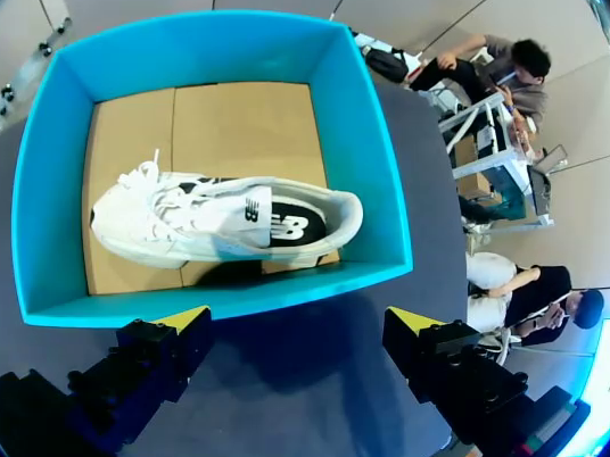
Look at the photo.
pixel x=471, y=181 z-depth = 0.94 m
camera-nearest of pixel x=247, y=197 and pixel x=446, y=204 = pixel x=247, y=197
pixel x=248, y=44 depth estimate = 0.23 m
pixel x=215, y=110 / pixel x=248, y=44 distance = 0.11 m
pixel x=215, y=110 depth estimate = 0.29 m
